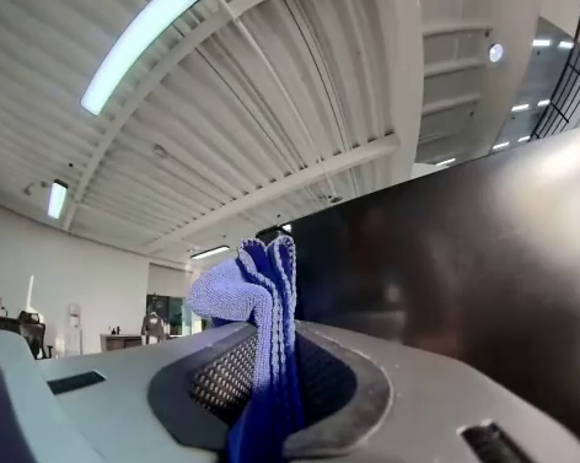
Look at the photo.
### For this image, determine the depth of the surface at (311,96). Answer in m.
It's about 1.57 m away.

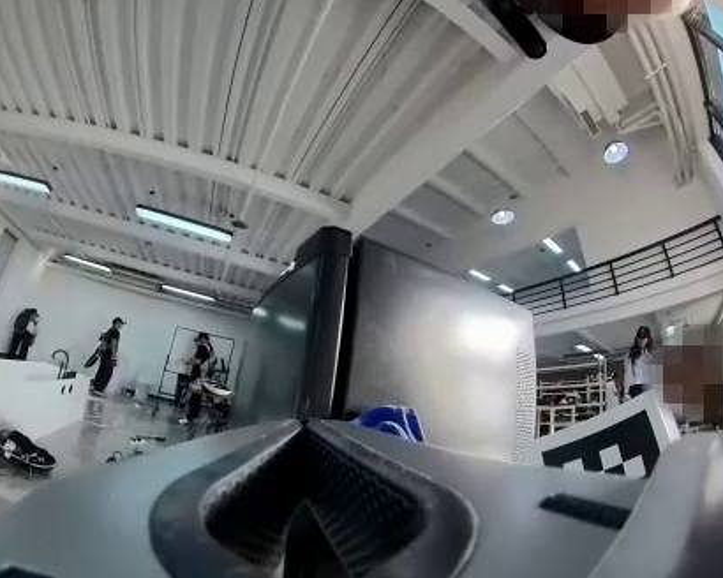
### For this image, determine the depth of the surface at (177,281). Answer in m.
It's about 4.22 m away.

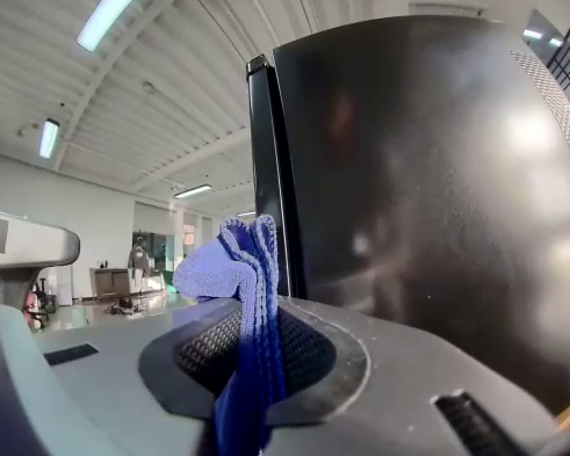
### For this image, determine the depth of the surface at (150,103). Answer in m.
It's about 1.49 m away.

